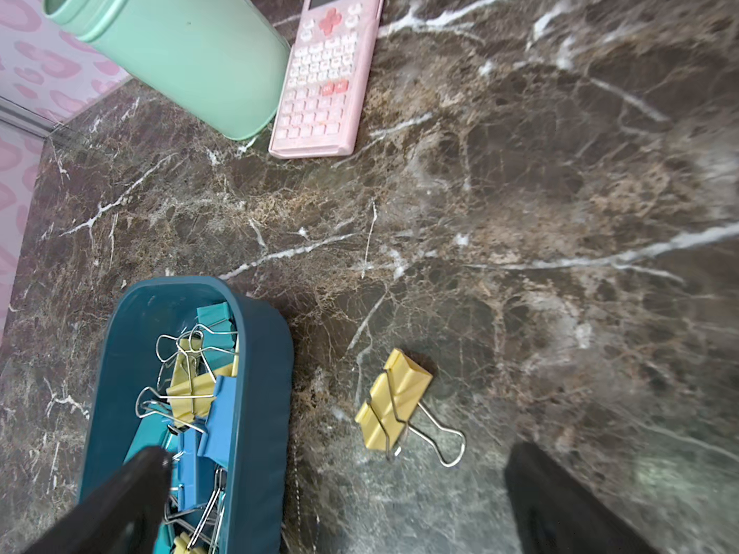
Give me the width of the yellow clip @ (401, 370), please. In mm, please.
28

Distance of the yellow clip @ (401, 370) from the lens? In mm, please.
205

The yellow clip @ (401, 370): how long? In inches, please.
2.1

